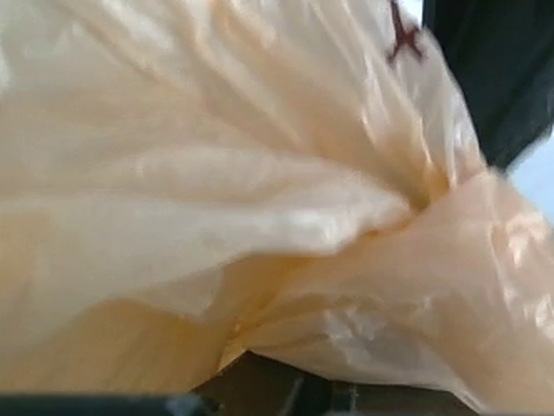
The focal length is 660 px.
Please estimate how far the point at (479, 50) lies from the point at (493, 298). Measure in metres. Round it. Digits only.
0.05

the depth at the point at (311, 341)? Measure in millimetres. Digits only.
99

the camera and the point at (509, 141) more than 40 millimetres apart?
yes

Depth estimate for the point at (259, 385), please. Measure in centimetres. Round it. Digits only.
8

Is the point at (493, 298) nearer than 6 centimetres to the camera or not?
no

